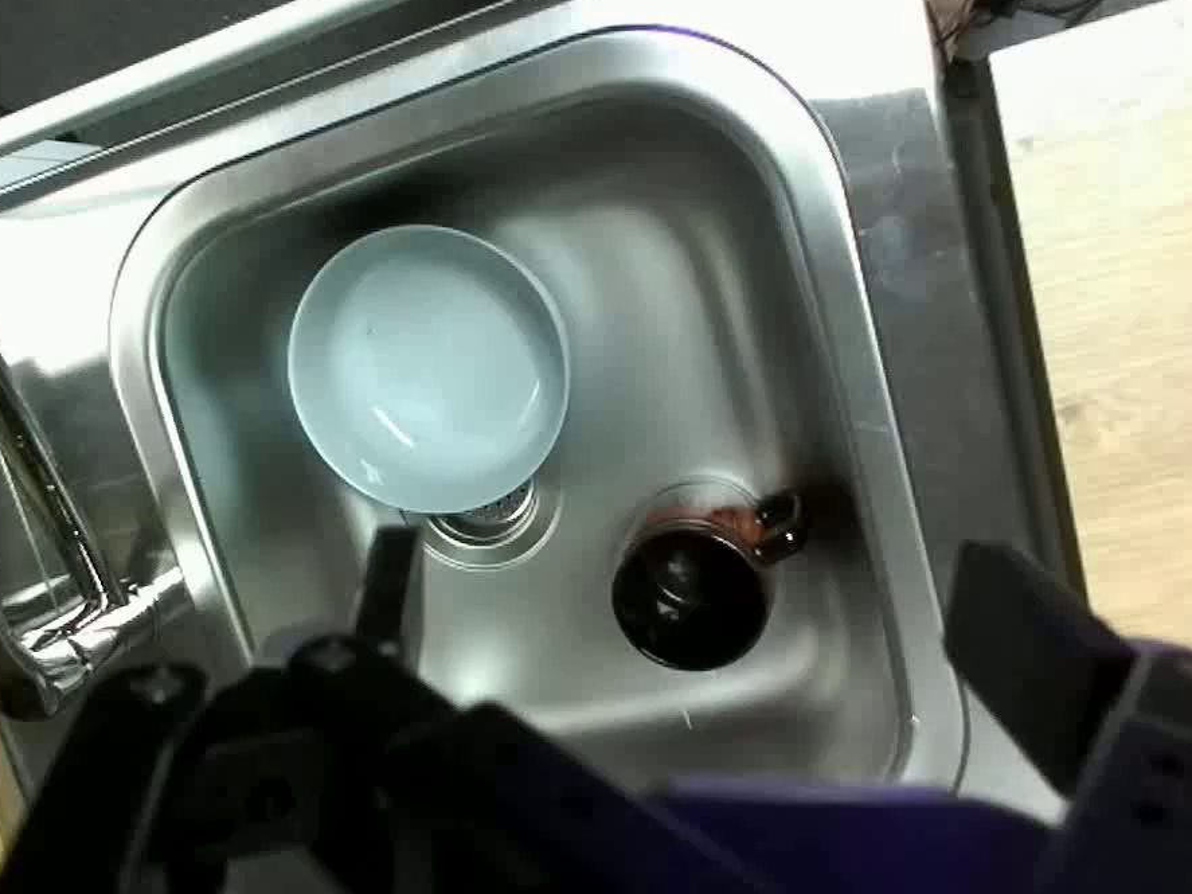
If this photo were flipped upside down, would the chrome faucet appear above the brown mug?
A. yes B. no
B
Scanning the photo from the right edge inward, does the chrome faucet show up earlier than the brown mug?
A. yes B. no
B
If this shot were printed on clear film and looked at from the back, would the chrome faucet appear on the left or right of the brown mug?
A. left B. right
B
